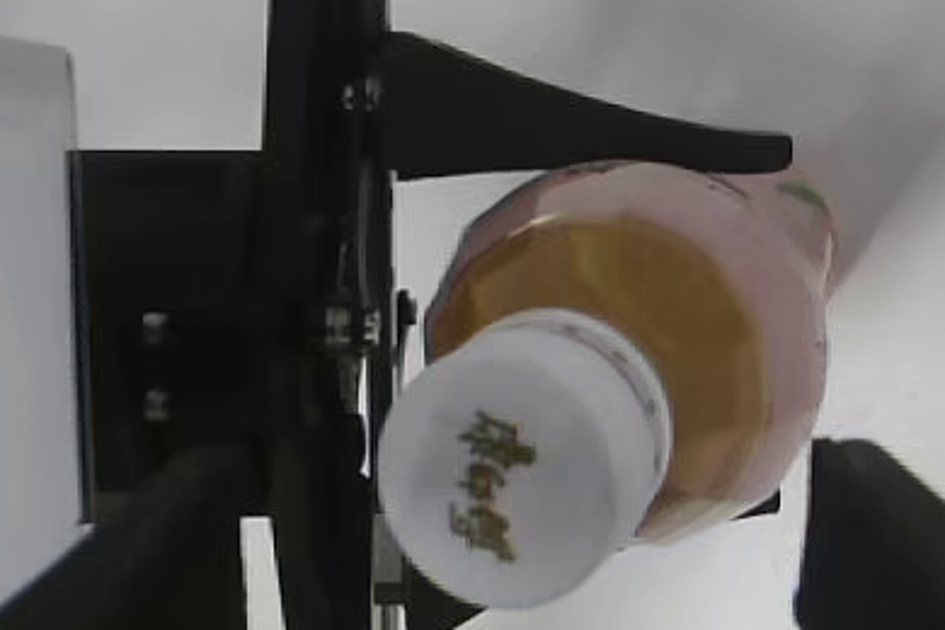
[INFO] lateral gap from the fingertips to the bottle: 1.0 centimetres to the right
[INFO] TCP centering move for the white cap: 0.0 centimetres to the right and 1.0 centimetres up
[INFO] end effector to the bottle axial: 0.7 centimetres
